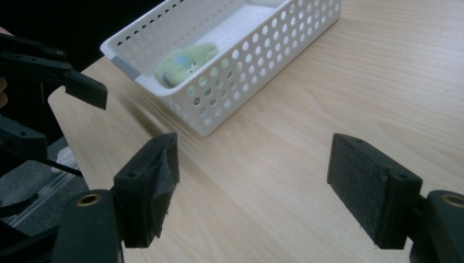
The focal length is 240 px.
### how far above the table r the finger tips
I'd estimate 11.2 cm.

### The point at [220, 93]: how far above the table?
Its height is 4.3 cm.

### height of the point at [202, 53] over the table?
It's 5.5 cm up.

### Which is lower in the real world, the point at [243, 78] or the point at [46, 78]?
The point at [243, 78] is lower.

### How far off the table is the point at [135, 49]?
It's 5.1 cm up.

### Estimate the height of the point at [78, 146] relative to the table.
Its height is 0.0 cm.

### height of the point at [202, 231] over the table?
It's 0.0 cm up.

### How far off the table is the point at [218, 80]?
It's 5.6 cm up.

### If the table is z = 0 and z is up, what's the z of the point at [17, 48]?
It's 14.9 cm up.

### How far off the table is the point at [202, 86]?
Its height is 6.6 cm.

